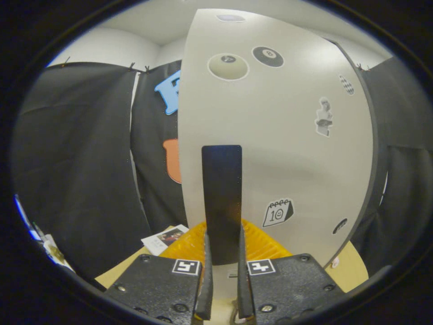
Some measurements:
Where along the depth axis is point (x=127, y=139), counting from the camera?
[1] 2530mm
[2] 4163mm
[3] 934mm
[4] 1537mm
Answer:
3
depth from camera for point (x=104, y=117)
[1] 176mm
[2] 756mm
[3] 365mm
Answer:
2
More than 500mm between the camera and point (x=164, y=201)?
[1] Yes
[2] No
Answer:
1
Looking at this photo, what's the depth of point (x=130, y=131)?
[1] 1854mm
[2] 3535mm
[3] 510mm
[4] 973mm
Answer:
4
